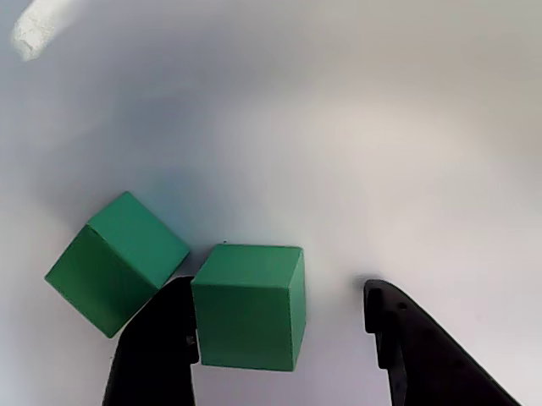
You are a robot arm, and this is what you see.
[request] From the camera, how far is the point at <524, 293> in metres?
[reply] 0.11 metres.
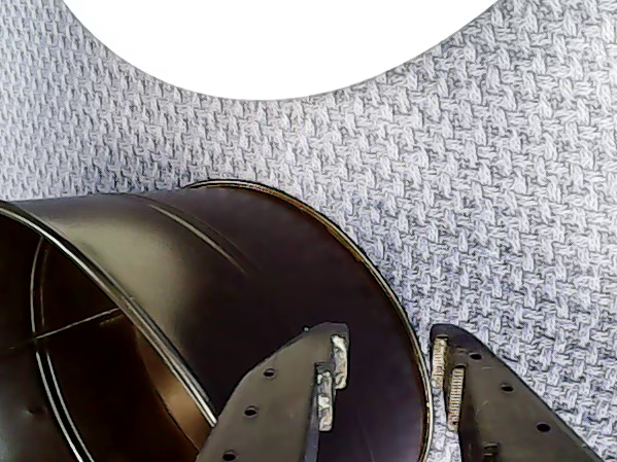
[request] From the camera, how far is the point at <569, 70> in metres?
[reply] 0.14 metres.
